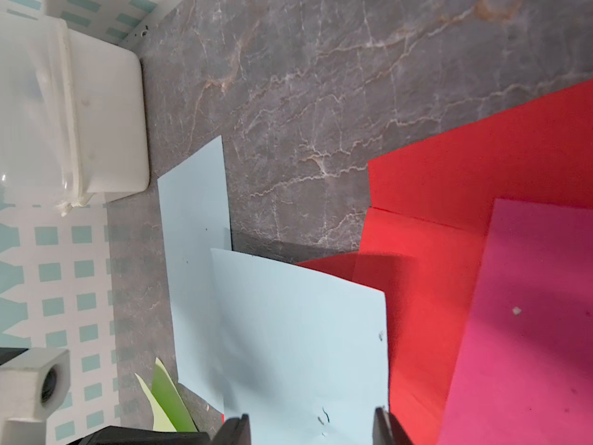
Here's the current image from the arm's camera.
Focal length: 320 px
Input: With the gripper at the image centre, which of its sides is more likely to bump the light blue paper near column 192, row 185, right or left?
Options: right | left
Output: left
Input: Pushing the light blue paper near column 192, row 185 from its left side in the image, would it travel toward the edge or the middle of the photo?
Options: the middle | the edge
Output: the middle
